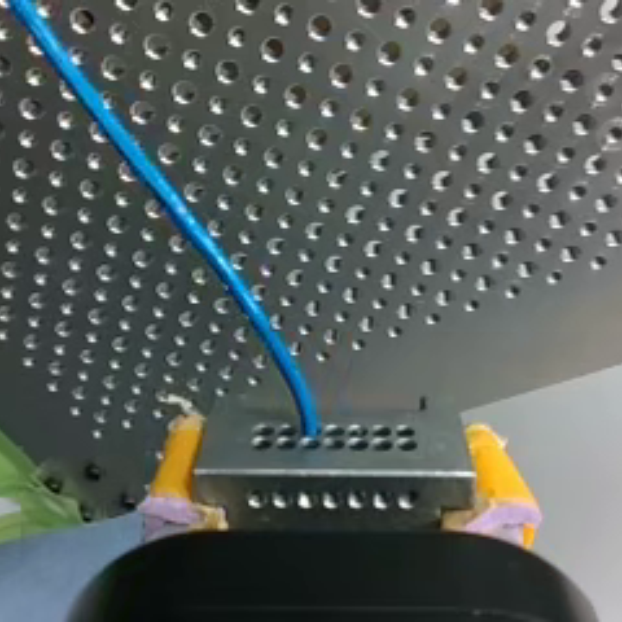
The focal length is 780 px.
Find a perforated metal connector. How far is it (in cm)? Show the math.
Position in the image: (330, 480)
Edge pixels: (198, 458), (470, 458)
Size in the image = 470 - 198 = 272 px
Real size ≈ 4.0 cm
Distance = focal length · real size / size in the image = 780 · 4.0 / 272 = 11.5 cm
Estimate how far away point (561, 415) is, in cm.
42.8
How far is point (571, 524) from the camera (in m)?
0.493
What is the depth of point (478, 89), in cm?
31.0
